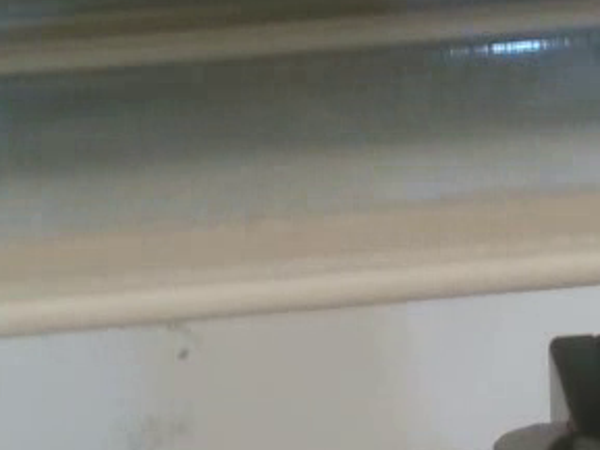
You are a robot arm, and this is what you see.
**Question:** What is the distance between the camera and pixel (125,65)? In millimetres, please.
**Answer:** about 447mm

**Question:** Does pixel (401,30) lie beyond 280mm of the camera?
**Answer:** yes

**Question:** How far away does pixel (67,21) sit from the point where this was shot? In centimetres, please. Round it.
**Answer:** about 45cm

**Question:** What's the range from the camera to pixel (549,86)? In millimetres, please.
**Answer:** about 442mm

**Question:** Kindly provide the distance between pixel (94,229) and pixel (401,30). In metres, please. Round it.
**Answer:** about 0.13m

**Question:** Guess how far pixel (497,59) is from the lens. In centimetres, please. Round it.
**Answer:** about 45cm

